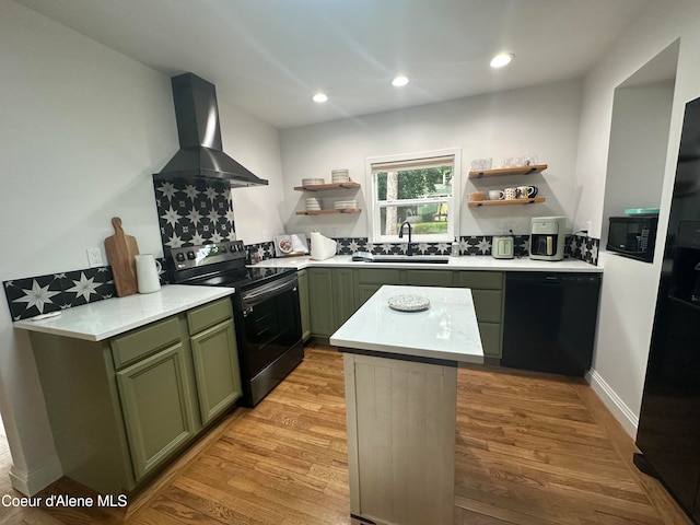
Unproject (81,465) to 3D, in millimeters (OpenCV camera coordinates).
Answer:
(-1436, 1085, 1510)

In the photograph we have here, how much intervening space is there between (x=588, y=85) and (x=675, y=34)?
1.07 meters

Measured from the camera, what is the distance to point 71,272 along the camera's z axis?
165cm

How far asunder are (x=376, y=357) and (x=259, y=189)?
269cm

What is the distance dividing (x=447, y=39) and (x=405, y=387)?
217 cm

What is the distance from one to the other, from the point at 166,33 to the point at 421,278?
2.54 metres

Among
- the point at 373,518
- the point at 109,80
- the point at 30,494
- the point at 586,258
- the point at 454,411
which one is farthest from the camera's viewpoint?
the point at 586,258

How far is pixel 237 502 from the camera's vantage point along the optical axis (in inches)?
55.1

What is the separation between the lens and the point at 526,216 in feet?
9.20

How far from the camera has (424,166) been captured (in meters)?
3.14

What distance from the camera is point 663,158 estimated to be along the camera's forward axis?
194 cm

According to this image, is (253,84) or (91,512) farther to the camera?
(253,84)

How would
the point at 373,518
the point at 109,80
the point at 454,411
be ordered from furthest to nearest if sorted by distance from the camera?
the point at 109,80 > the point at 373,518 > the point at 454,411

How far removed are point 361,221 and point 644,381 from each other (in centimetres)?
265

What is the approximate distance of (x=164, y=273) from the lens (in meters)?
2.19

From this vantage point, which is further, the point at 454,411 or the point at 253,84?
the point at 253,84

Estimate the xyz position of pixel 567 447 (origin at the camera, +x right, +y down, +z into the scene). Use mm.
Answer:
(1267, 1082, 1647)

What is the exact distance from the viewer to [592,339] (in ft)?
7.31

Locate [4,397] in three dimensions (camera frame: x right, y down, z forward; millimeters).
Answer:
(-1730, 677, 1415)

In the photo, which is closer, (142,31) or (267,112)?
(142,31)

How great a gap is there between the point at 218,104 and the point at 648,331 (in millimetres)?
3622

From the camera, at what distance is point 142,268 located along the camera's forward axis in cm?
190

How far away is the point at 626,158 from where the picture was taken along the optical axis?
6.57 feet
